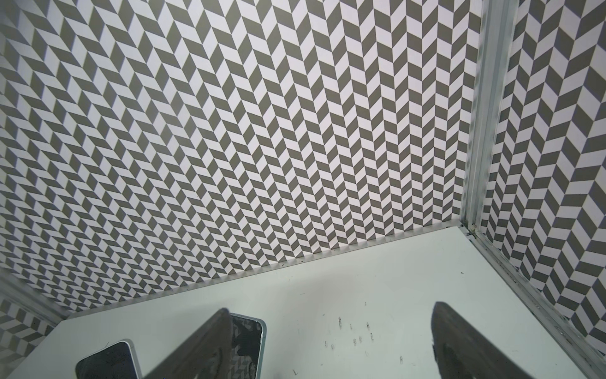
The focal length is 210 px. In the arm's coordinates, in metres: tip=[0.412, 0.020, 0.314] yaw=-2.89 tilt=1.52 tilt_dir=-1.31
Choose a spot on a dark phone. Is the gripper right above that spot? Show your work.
Dark phone: at (108, 363)
Where the gripper would land: below the image
Offset right in the image ~ -0.343 m
Offset up in the image ~ 0.089 m
Image right, in the arm's axes = (cos(yaw), sin(yaw)) = (cos(-2.89), sin(-2.89)) = (-0.969, -0.249)
Image up, in the arm's axes = (-sin(yaw), cos(yaw)) = (0.249, -0.969)
Move = offset right * image right + offset up * image up = -0.343 * (-0.969, -0.249) + 0.089 * (0.249, -0.969) = (0.355, -0.001) m
New position = tip + move = (0.412, 0.020) + (0.355, -0.001) = (0.767, 0.019) m
Length of the move = sqrt(0.355**2 + (-0.001)**2) = 0.355 m
Lined up (within 0.02 m)? 0.355 >= 0.02, so no
